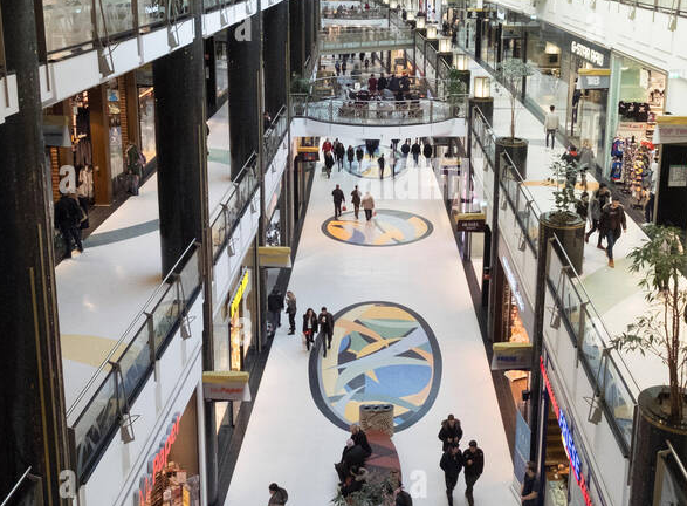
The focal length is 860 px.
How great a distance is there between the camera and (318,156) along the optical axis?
1216 inches

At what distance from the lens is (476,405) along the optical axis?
57.6 ft

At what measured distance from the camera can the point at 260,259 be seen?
63.8ft

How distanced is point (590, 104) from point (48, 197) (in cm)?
1834

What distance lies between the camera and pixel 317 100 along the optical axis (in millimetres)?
29954

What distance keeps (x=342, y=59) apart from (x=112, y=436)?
2159 inches

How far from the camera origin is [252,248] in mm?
18767

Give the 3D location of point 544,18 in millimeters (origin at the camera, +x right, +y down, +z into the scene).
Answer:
(5927, -6893, 24804)

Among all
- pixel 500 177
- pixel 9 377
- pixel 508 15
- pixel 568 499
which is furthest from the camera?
pixel 508 15

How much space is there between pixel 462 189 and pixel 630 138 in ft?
31.1

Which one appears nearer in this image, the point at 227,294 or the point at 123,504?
the point at 123,504

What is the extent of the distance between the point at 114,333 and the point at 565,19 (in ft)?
51.5

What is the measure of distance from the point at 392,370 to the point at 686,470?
1255 cm

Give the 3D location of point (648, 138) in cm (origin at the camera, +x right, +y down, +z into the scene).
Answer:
(678, -253, 1857)

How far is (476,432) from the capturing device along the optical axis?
1660 centimetres

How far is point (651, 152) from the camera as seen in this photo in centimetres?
1794

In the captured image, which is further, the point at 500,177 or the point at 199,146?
the point at 500,177

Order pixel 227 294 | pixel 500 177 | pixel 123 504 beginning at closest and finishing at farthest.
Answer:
1. pixel 123 504
2. pixel 227 294
3. pixel 500 177

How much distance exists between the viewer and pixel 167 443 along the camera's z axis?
10800mm

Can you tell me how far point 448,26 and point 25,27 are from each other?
4580cm

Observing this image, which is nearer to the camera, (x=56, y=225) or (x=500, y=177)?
(x=56, y=225)

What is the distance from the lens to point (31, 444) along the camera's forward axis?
276 inches

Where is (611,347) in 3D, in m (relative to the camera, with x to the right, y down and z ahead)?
(2.69, 0.94, 8.46)
